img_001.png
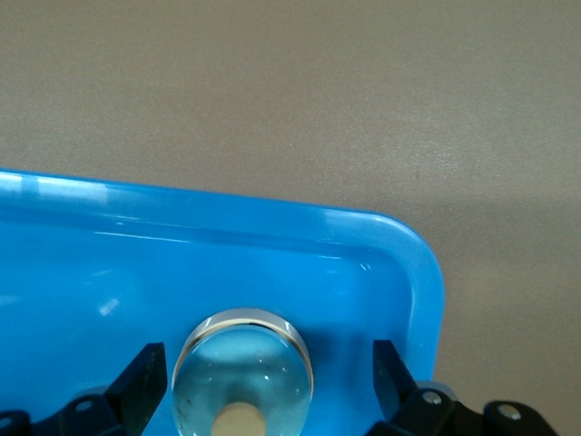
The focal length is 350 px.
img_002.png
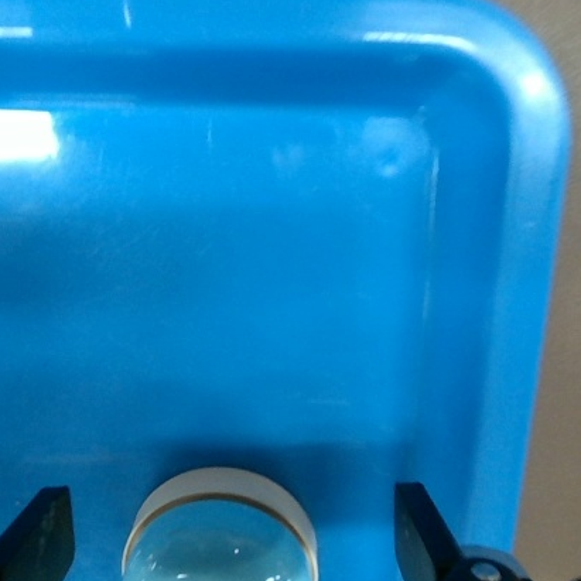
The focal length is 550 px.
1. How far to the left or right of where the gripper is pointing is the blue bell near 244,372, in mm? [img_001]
Left by 8 mm
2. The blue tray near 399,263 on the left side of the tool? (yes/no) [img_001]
No
